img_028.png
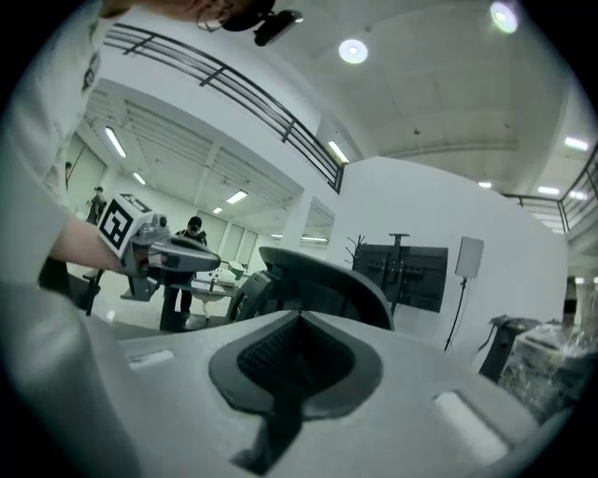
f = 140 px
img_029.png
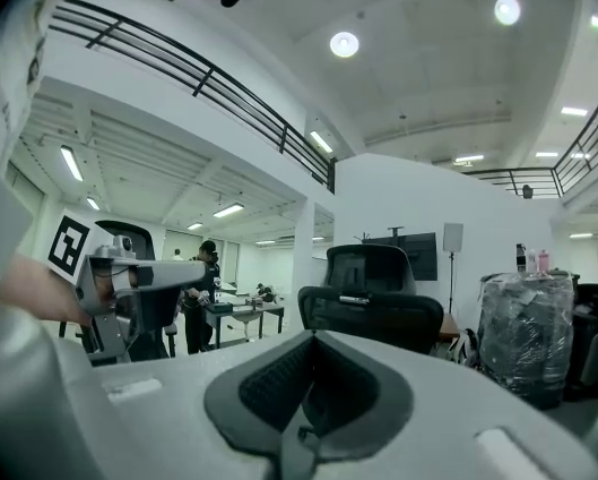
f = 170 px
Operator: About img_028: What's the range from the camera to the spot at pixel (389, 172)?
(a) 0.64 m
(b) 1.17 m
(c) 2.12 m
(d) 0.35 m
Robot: (c) 2.12 m
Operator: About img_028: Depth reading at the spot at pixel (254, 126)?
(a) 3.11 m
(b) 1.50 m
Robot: (b) 1.50 m
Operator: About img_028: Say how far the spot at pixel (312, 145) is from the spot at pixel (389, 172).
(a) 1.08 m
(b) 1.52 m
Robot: (b) 1.52 m
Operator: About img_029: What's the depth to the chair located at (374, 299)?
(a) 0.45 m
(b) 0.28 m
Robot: (a) 0.45 m
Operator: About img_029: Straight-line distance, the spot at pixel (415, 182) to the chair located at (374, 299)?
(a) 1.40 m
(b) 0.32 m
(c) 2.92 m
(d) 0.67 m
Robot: (c) 2.92 m
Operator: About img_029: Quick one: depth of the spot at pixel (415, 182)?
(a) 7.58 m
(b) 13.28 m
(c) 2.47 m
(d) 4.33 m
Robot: (c) 2.47 m
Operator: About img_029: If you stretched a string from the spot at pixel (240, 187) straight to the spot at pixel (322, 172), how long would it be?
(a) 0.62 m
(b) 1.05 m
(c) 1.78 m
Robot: (c) 1.78 m
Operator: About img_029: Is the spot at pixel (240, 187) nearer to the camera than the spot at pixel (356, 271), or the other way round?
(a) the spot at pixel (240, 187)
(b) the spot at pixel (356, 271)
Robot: (b) the spot at pixel (356, 271)
